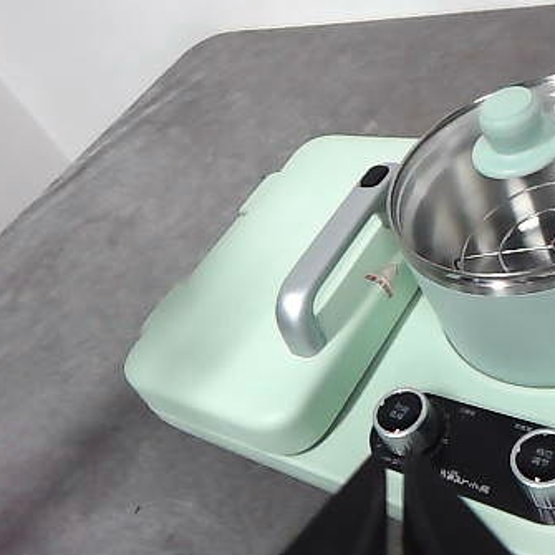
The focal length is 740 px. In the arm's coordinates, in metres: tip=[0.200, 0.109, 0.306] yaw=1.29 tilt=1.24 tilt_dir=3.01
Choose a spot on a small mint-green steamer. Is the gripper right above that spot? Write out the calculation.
Small mint-green steamer: pixel (549, 217)
Going straight down, the gripper lands: below the picture
Offset right in the picture ≈ 0.026 m
Offset up in the picture ≈ 0.261 m
Picture right, in the arm's axes = (cos(yaw), sin(yaw)) = (cos(1.29), sin(1.29)) = (0.277, 0.961)
Picture up, in the arm's axes = (-sin(yaw), cos(yaw)) = (-0.961, 0.277)
Move = offset right * picture right + offset up * picture up = 0.026 * (0.277, 0.961) + 0.261 * (-0.961, 0.277) = (-0.244, 0.097) m
New position = tip + move = (0.200, 0.109) + (-0.244, 0.097) = (-0.044, 0.206) m
Length of the move = sqrt((-0.244)^2 + 0.097^2) = 0.263 m
Lined up (within 0.02 m)? 0.263 >= 0.02, so no
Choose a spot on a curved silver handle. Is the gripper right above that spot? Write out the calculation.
Curved silver handle: pixel (295, 308)
Going straight down, the gripper lands: below the picture
Offset right in the picture ≈ -0.125 m
Offset up in the picture ≈ 0.244 m
Picture right, in the arm's axes = (cos(yaw), sin(yaw)) = (cos(1.29), sin(1.29)) = (0.277, 0.961)
Picture up, in the arm's axes = (-sin(yaw), cos(yaw)) = (-0.961, 0.277)
Move = offset right * picture right + offset up * picture up = -0.125 * (0.277, 0.961) + 0.244 * (-0.961, 0.277) = (-0.269, -0.053) m
New position = tip + move = (0.200, 0.109) + (-0.269, -0.053) = (-0.069, 0.056) m
Length of the move = sqrt((-0.269)^2 + (-0.053)^2) = 0.274 m
Lined up (within 0.02 m)? 0.274 >= 0.02, so no
